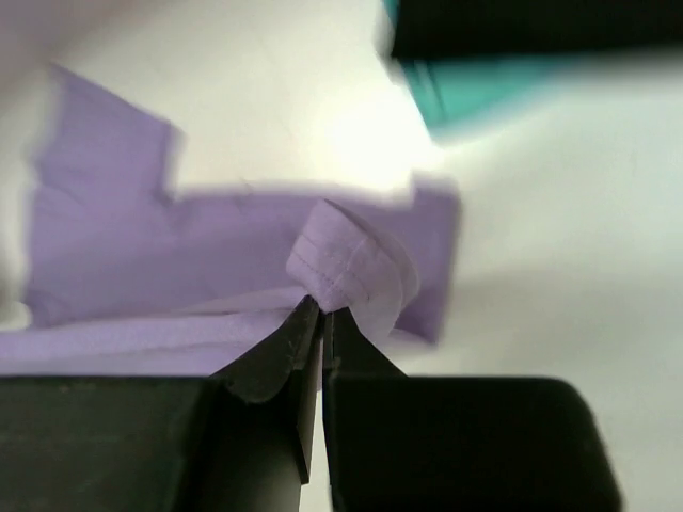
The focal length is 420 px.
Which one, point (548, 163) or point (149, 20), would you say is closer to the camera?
point (548, 163)

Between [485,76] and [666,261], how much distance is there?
0.211 m

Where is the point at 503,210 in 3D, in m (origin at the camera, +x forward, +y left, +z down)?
(0.372, -0.144, -0.046)

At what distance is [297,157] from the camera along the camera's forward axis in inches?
17.16

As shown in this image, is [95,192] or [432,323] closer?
[432,323]

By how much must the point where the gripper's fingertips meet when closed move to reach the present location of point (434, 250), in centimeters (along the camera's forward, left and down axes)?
(24.6, -9.4, -2.8)

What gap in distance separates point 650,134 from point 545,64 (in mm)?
101

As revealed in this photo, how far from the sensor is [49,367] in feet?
1.355

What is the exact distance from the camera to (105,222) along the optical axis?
1.704ft

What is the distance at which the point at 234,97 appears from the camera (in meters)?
0.452

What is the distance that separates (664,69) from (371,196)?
0.826ft

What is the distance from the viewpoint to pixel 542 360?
37.6 cm

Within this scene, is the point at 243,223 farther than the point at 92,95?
No

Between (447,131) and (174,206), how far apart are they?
317 millimetres

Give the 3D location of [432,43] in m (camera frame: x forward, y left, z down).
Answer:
(0.334, -0.073, -0.176)

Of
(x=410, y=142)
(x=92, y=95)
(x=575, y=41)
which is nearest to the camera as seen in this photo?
(x=575, y=41)

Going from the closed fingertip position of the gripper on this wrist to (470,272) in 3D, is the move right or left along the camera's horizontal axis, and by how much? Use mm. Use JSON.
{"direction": "right", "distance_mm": 126}

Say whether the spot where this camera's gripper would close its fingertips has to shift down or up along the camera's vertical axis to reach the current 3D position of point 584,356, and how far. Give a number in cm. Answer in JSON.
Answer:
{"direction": "down", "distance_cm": 6.6}

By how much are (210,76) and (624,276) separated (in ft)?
1.487

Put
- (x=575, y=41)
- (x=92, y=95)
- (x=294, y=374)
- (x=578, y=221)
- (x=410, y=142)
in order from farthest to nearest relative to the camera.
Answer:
1. (x=92, y=95)
2. (x=410, y=142)
3. (x=578, y=221)
4. (x=575, y=41)
5. (x=294, y=374)

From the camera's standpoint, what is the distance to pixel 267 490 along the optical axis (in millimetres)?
68

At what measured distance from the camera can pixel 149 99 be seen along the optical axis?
48.9cm

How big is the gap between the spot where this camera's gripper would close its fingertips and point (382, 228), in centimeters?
27.1

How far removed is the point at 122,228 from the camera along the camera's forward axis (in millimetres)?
509

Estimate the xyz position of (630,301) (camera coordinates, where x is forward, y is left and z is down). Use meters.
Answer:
(0.346, -0.241, 0.033)

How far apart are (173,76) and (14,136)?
276 mm

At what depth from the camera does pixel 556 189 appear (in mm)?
355
